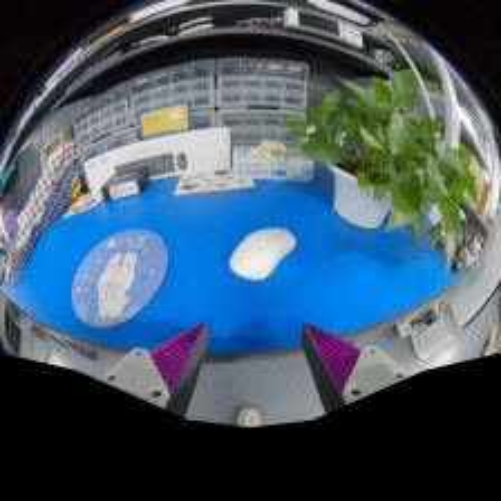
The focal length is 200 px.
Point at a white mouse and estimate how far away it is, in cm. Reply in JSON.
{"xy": [256, 258], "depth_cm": 26.8}
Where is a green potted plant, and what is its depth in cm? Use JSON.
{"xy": [381, 159], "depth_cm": 23.7}
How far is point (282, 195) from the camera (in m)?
0.45
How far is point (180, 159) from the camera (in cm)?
50.9
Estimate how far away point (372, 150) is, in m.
0.25
